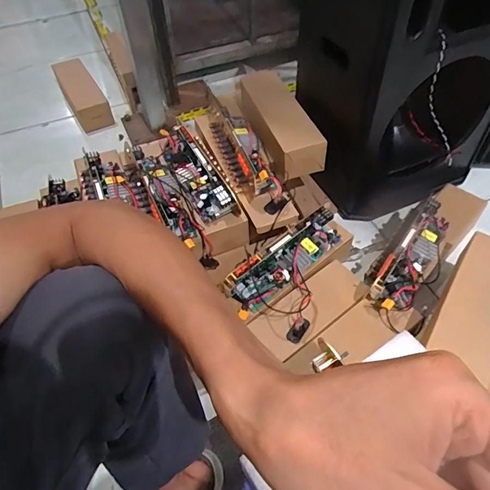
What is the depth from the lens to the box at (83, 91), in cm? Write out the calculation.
Edges: (66, 60), (102, 129)
Real size across the line of sight ≈ 24.6 cm
Size in the image = √((102 - 66)² + (129 - 60)²) = 78 px
Focal length ≈ 400 px
Distance from the camera = focal length · real size / size in the image = 400 · 24.6 / 78 = 126.2 cm
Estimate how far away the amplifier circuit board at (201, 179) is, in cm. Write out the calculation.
Edges: (177, 127), (236, 214)
Real size across the line of sight ≈ 21.2 cm
Size in the image = √((236 - 177)² + (214 - 127)²) = 105 px
Distance from the camera = focal length · real size / size in the image = 400 · 21.2 / 105 = 80.8 cm
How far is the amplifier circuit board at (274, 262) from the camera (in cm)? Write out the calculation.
Edges: (224, 291), (333, 214)
Real size across the line of sight ≈ 25.3 cm
Size in the image = √((333 - 224)² + (291 - 214)²) = 133 px
Distance from the camera = focal length · real size / size in the image = 400 · 25.3 / 133 = 76.1 cm
